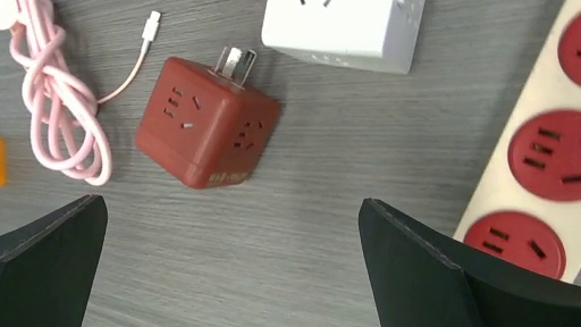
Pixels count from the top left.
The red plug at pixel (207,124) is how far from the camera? ~0.231 m
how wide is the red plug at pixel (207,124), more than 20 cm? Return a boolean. false
